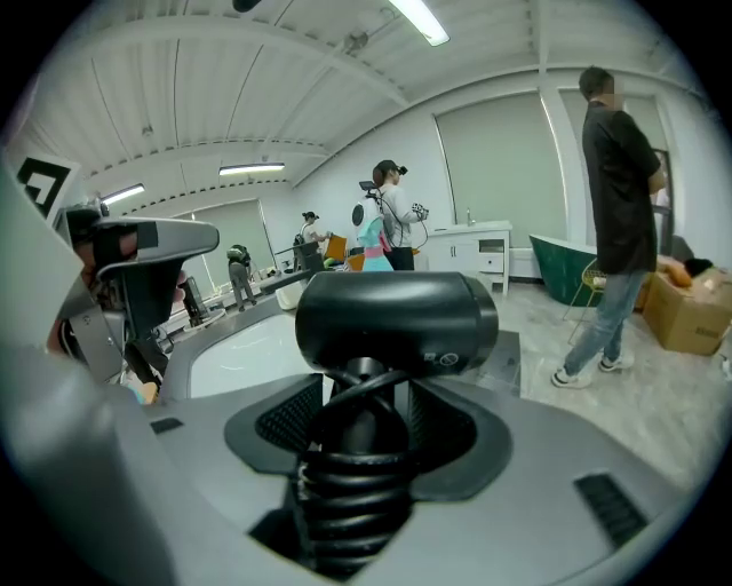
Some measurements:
Check if the surface at [293, 206] is closer to camera than the surface at [485, 238]. Answer: No.
What's the camera's distance to the surface at [221, 267] (centimeters)? Answer: 337 cm.
depth from camera for the surface at [319, 197]
(in centimeters) Answer: 371 cm.
